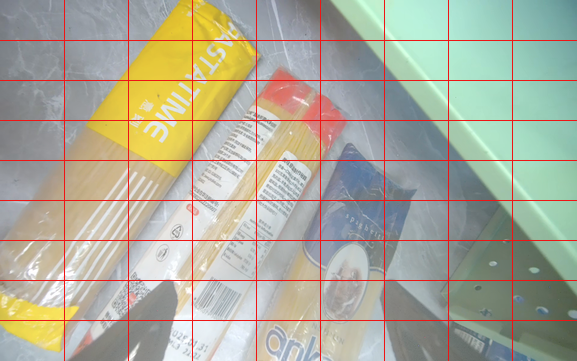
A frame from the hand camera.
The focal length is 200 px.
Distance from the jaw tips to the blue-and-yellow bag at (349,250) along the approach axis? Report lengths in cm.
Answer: 5.8 cm ahead.
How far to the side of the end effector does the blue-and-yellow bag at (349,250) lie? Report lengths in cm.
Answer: Around 5.6 cm right.
